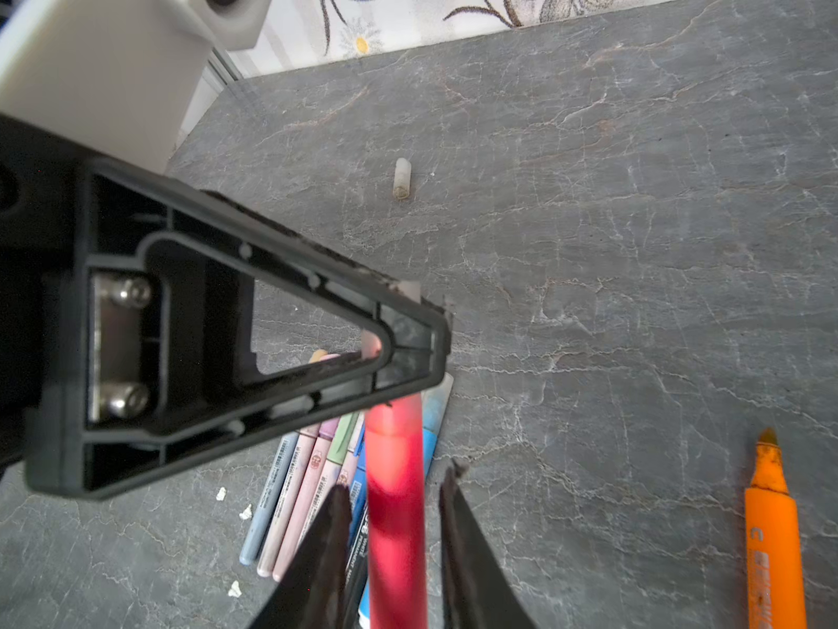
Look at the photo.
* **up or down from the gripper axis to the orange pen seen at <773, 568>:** Down
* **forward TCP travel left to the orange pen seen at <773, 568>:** 0.019 m
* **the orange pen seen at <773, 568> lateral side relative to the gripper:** Right
